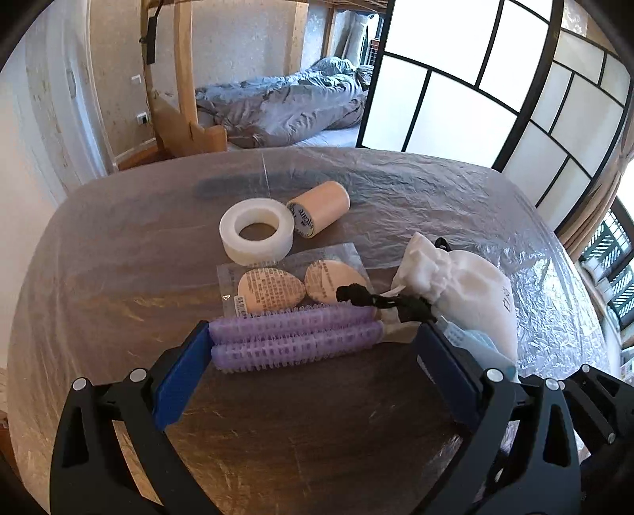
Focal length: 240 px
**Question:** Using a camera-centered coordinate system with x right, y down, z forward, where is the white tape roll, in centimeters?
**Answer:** (-4.6, -3.4, 16.6)

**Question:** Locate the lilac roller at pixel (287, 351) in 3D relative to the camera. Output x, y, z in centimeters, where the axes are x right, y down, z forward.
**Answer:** (-1.3, 4.2, 10.7)

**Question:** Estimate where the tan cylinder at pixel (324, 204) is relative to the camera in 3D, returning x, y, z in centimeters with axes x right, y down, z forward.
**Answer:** (0.7, -3.8, 16.6)

